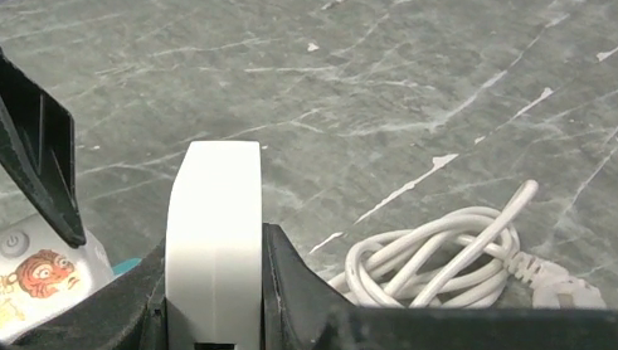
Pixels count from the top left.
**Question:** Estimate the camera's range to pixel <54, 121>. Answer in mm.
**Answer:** 270 mm.

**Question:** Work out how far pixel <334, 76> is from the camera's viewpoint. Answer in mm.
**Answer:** 496 mm.

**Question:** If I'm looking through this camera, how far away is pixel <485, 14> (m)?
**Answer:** 0.548 m.

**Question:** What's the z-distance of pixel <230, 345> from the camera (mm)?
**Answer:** 100 mm.

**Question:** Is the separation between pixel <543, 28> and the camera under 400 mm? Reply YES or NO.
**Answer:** NO.

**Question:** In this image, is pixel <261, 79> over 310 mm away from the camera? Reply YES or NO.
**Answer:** YES.

